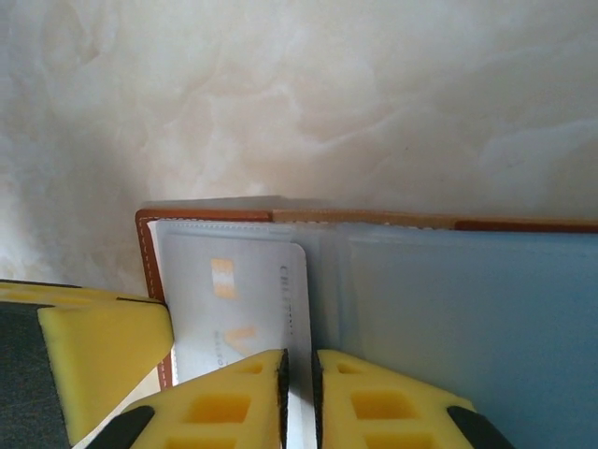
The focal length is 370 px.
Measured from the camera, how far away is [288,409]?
0.327 ft

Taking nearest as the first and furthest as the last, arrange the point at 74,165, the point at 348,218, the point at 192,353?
the point at 348,218 → the point at 192,353 → the point at 74,165

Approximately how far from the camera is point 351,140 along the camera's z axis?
0.081 m

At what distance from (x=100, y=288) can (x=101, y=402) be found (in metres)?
0.067

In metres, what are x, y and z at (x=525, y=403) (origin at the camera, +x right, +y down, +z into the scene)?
(0.040, 0.031, 0.064)

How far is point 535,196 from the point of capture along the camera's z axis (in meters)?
0.065

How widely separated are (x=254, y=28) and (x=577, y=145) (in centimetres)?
7.2

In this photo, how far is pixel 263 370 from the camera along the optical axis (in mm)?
77

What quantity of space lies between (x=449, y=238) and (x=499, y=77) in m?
0.030

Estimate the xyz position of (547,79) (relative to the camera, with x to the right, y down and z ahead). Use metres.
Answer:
(0.041, -0.025, 0.061)

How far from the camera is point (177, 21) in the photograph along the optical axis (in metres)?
0.099

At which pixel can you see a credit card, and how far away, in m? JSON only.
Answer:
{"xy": [238, 299], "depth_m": 0.101}

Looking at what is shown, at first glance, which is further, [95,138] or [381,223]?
[95,138]

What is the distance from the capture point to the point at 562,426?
0.062m

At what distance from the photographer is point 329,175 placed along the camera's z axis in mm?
86

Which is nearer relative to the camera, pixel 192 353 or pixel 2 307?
pixel 2 307

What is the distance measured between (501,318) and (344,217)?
3.8cm

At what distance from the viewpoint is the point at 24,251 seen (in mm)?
183
